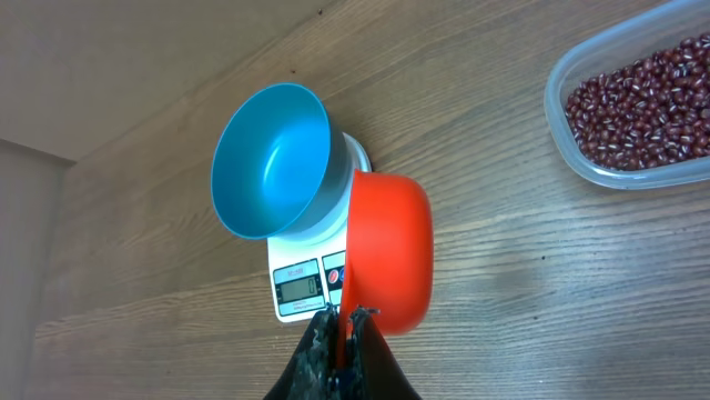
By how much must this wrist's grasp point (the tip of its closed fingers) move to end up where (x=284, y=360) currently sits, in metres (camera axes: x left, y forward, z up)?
(0.079, 0.328, -0.156)

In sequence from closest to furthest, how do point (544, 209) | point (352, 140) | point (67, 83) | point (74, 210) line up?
point (544, 209)
point (352, 140)
point (67, 83)
point (74, 210)

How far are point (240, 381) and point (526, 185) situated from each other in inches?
15.94

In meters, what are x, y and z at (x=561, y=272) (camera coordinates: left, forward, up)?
(-0.175, 0.299, -0.062)

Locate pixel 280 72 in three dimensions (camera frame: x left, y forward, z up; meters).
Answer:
(0.111, 0.556, 0.194)

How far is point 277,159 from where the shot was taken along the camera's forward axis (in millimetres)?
448

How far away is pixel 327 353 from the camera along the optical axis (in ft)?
0.23

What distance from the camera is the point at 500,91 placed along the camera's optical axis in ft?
1.20

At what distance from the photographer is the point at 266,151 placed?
17.64 inches

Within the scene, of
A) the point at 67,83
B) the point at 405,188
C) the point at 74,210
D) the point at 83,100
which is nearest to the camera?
the point at 405,188

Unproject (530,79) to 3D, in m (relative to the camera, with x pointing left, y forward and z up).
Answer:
(-0.176, 0.352, 0.117)

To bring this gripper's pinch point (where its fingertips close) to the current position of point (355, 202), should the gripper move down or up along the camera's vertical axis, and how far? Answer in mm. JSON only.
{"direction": "up", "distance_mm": 33}

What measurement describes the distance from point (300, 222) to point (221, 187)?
126 mm

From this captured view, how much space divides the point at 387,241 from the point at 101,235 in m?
0.82

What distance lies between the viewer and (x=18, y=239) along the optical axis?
2.657 feet

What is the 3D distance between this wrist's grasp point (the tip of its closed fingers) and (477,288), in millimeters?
268

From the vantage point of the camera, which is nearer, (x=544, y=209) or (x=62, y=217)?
(x=544, y=209)

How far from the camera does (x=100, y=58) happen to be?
0.59 metres

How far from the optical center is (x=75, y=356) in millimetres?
670

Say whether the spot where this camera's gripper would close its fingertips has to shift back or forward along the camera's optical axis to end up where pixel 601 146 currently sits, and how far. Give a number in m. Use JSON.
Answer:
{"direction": "forward", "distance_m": 0.170}

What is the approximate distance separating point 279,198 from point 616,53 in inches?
13.65

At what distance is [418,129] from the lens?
405 mm

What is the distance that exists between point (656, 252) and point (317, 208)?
27.6 cm

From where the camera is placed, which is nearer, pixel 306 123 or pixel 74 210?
pixel 306 123

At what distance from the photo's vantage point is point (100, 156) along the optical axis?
0.82 metres

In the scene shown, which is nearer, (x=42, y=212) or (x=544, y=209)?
(x=544, y=209)

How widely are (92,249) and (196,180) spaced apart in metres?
0.33
